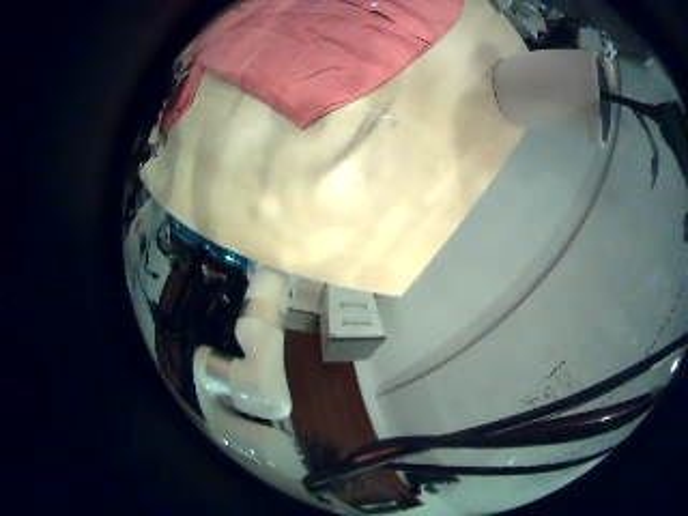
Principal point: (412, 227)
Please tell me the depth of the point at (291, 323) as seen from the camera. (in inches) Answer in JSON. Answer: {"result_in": 45.1}
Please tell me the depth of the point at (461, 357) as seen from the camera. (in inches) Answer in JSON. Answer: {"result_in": 25.4}
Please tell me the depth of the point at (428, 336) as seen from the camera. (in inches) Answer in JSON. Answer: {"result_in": 32.6}
